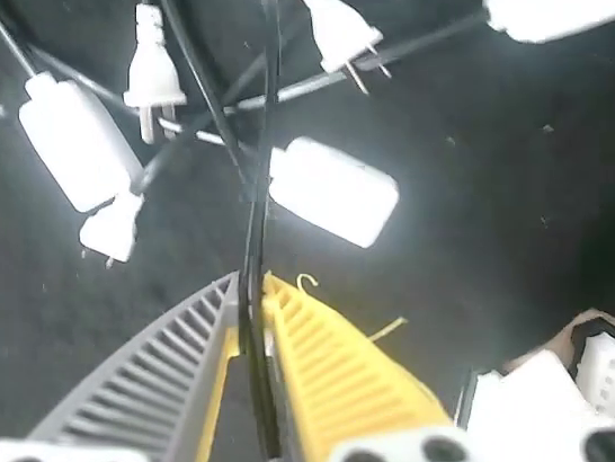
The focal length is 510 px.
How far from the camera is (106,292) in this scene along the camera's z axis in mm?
276

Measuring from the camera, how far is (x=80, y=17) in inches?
8.71

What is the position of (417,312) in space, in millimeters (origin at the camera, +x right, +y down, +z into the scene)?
(55, 41, 258)

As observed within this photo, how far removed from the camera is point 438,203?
23.7 centimetres

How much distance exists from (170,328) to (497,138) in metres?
0.171

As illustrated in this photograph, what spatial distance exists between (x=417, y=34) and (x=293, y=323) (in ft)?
0.480

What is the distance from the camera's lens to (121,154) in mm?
232

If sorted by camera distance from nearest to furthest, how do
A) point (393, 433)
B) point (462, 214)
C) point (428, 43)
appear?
1. point (393, 433)
2. point (428, 43)
3. point (462, 214)

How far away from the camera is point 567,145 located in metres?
0.222

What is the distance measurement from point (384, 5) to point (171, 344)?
6.57 inches

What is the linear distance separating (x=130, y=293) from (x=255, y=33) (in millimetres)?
150

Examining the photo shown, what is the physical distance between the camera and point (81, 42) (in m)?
0.225

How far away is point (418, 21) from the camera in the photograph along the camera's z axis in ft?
0.688

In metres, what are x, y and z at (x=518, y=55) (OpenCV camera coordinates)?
(0.087, -0.072, 0.211)

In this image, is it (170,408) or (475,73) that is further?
(475,73)

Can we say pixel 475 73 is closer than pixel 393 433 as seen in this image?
No

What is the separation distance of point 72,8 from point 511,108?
19.5 centimetres

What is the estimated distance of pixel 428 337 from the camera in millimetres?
263

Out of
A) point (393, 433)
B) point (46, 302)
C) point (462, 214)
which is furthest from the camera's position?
point (46, 302)

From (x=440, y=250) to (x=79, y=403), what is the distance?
0.624ft

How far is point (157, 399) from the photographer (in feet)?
0.290

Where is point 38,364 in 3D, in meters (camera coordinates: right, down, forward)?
(-0.158, 0.078, 0.303)

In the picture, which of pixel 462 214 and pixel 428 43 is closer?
pixel 428 43
